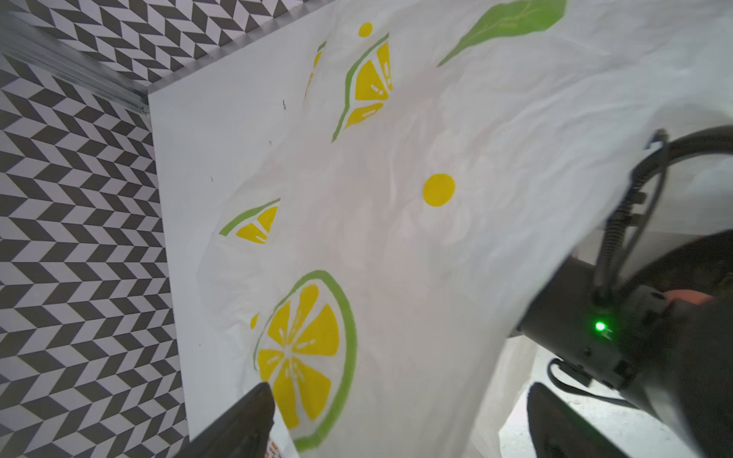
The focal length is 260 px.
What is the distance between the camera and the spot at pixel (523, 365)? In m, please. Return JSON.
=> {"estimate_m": 0.263}
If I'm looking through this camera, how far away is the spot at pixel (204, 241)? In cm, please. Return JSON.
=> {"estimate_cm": 38.3}
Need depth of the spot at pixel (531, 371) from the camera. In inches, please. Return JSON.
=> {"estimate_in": 10.3}
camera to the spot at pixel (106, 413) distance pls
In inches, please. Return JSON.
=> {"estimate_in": 14.1}
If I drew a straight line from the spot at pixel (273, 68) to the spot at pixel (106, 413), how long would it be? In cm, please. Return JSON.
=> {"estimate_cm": 50.8}
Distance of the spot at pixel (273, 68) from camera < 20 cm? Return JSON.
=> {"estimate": false}
